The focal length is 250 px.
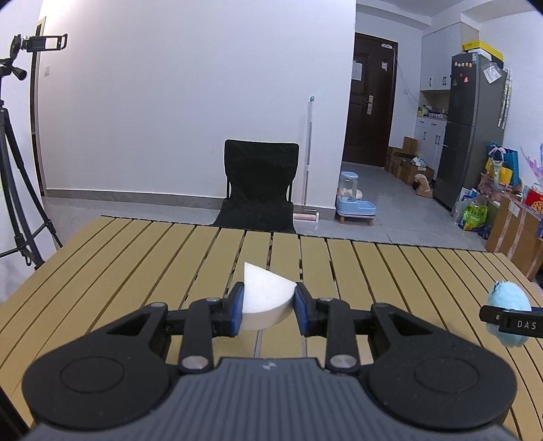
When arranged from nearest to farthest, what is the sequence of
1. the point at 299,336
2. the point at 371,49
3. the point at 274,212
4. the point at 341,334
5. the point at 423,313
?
the point at 341,334
the point at 299,336
the point at 423,313
the point at 274,212
the point at 371,49

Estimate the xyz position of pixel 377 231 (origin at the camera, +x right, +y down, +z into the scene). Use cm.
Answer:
(77.9, 2.7, 173.1)

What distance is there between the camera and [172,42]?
132.5 centimetres

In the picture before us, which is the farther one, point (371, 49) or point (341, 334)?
point (371, 49)

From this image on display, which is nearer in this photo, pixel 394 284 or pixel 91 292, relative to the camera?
pixel 91 292

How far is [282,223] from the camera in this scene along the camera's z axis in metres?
1.130

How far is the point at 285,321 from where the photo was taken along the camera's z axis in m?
0.337

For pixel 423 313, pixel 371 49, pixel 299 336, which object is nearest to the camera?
pixel 299 336

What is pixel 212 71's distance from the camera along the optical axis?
55.89 inches

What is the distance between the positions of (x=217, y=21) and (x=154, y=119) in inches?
32.97

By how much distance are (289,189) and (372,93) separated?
3.103 metres

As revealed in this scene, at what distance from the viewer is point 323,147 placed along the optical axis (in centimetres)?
159.7

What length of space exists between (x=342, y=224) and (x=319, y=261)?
4.491 feet

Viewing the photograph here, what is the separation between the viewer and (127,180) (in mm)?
1819

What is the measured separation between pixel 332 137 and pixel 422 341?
166.2 centimetres

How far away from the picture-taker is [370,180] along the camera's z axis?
3016mm

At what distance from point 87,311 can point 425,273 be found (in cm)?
62.2

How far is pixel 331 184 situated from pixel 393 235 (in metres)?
0.591

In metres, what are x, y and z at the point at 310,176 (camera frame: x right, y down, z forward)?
(0.271, -0.350, 1.691)

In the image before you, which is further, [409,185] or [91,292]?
[409,185]

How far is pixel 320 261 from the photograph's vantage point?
0.479m

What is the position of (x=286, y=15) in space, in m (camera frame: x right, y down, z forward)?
(0.103, -1.371, 1.211)

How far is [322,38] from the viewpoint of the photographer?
1.267 meters
